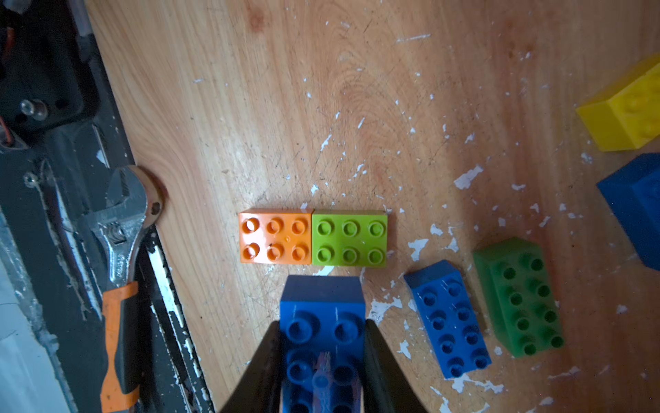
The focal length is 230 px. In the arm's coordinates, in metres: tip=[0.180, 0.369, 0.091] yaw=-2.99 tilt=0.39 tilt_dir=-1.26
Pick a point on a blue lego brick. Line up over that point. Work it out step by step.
Blue lego brick: pixel (321, 307)
Going straight down, the gripper lands at: (325, 334)
Gap right in the picture ~ -0.001 m
Gap up in the picture ~ 0.016 m
Picture right, in the arm's axes = (cos(yaw), sin(yaw)) = (cos(-2.99), sin(-2.99)) = (-0.989, -0.151)
Picture up, in the arm's axes = (-sin(yaw), cos(yaw)) = (0.151, -0.989)
Move = gap right * picture right + gap up * picture up = -0.001 * (-0.989, -0.151) + 0.016 * (0.151, -0.989) = (0.003, -0.016) m
Goal = tip + move = (0.180, 0.369) + (0.003, -0.016) = (0.183, 0.353) m
Distance to move = sqrt(0.003**2 + (-0.016)**2) = 0.016 m
Lined up already (within 0.02 m)? 0.016 < 0.02, so yes
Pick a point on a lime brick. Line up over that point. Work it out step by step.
Lime brick: pixel (348, 237)
Going straight down, the gripper lands at: (325, 334)
Gap right in the picture ~ 0.011 m
Gap up in the picture ~ 0.026 m
Picture right, in the arm's axes = (cos(yaw), sin(yaw)) = (cos(-2.99), sin(-2.99)) = (-0.989, -0.151)
Picture up, in the arm's axes = (-sin(yaw), cos(yaw)) = (0.151, -0.989)
Move = gap right * picture right + gap up * picture up = 0.011 * (-0.989, -0.151) + 0.026 * (0.151, -0.989) = (-0.007, -0.027) m
Goal = tip + move = (0.180, 0.369) + (-0.007, -0.027) = (0.173, 0.342) m
Distance to move = sqrt((-0.007)**2 + (-0.027)**2) = 0.028 m
Lined up already (within 0.02 m)? 0.028 >= 0.02, so no
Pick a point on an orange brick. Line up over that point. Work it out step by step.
Orange brick: pixel (275, 236)
Going straight down, the gripper lands at: (325, 334)
Gap right in the picture ~ -0.037 m
Gap up in the picture ~ 0.025 m
Picture right, in the arm's axes = (cos(yaw), sin(yaw)) = (cos(-2.99), sin(-2.99)) = (-0.989, -0.151)
Picture up, in the arm's axes = (-sin(yaw), cos(yaw)) = (0.151, -0.989)
Move = gap right * picture right + gap up * picture up = -0.037 * (-0.989, -0.151) + 0.025 * (0.151, -0.989) = (0.040, -0.019) m
Goal = tip + move = (0.180, 0.369) + (0.040, -0.019) = (0.220, 0.350) m
Distance to move = sqrt(0.040**2 + (-0.019)**2) = 0.044 m
Lined up already (within 0.02 m)? 0.044 >= 0.02, so no
